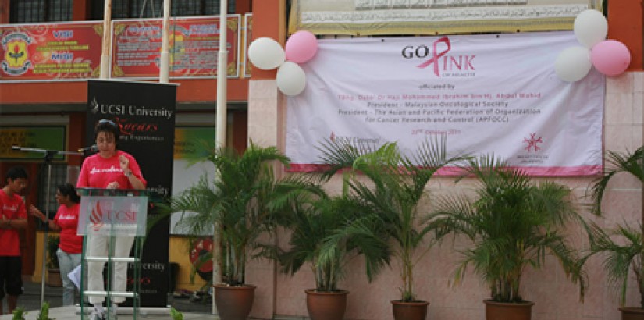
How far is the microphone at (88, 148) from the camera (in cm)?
766.0
